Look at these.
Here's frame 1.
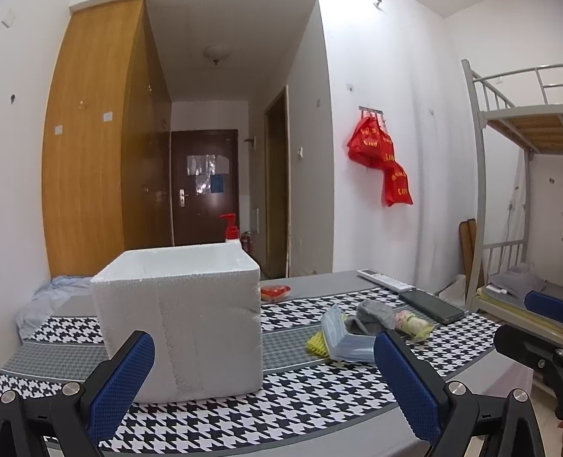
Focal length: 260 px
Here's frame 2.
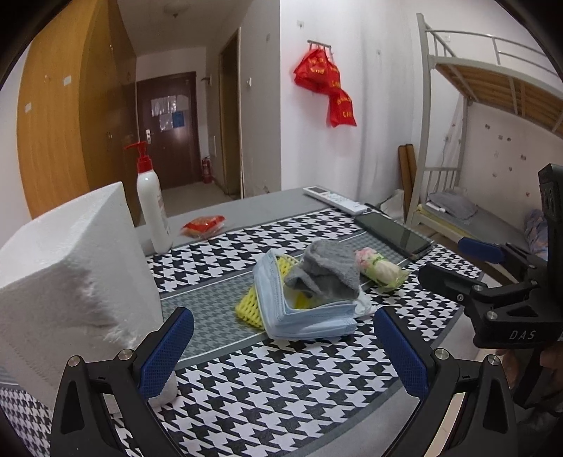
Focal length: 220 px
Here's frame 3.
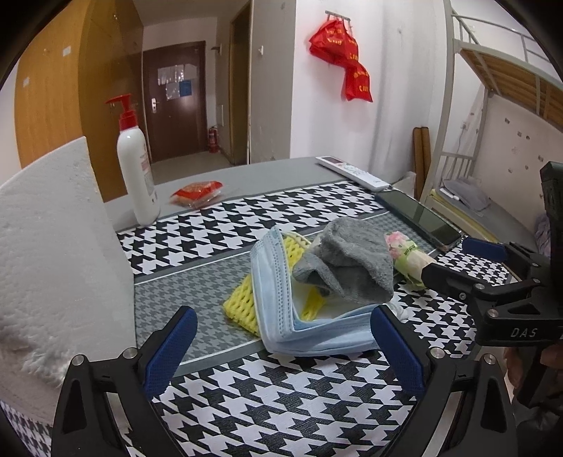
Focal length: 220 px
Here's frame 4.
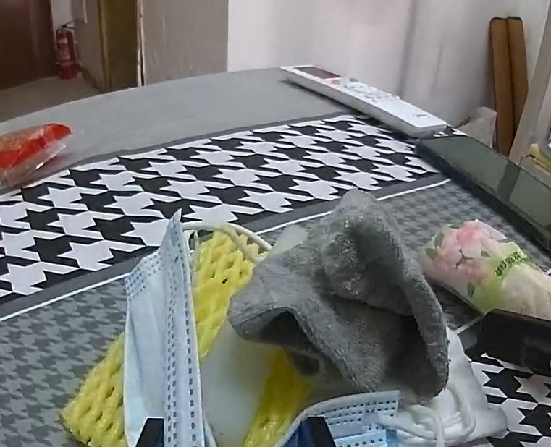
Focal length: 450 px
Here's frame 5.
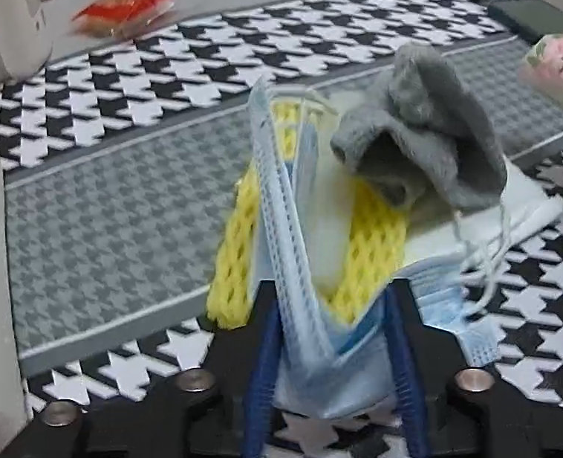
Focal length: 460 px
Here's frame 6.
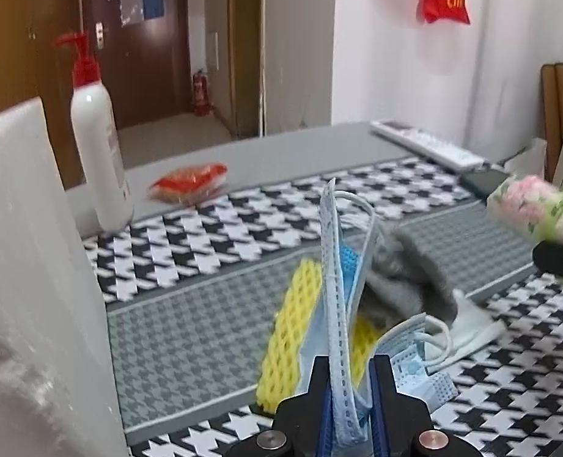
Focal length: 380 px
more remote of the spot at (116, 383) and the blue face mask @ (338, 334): The spot at (116, 383).
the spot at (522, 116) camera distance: 70.0 inches.
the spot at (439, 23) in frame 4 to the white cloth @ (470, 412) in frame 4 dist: 73.8 inches.
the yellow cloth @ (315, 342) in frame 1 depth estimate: 14.8 inches.
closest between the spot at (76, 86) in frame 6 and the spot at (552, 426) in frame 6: The spot at (552, 426) in frame 6.
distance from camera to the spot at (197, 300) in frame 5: 6.8 inches.
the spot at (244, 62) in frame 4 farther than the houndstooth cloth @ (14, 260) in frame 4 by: 43.7 inches.
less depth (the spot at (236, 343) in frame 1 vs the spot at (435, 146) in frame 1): The spot at (236, 343) in frame 1.
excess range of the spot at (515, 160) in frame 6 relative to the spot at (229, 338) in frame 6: 57.2 inches.
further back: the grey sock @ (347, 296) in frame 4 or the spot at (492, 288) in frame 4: The spot at (492, 288) in frame 4.
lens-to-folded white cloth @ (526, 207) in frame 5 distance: 7.4 inches.
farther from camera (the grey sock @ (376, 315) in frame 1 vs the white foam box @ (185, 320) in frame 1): The grey sock.
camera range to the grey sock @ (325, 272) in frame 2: 9.0 inches.
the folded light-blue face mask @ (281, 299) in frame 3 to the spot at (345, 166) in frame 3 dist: 15.3 inches.
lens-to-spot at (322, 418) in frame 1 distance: 9.1 inches.
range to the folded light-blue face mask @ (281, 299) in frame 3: 5.2 inches.
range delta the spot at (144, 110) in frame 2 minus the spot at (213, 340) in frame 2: 88.9 inches.
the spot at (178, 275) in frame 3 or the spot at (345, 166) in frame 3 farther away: The spot at (345, 166) in frame 3.
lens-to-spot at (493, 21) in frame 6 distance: 54.6 inches.
